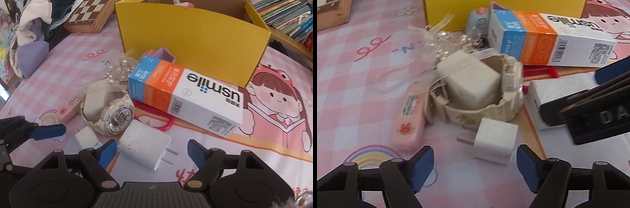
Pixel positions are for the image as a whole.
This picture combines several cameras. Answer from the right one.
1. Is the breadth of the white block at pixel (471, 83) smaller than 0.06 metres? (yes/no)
Yes.
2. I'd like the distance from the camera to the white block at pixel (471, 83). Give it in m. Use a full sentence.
Seen from the camera, the white block at pixel (471, 83) lies at a depth of 0.171 metres.
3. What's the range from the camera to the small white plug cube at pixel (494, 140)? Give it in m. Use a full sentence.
The distance from the camera to the small white plug cube at pixel (494, 140) is 0.156 metres.
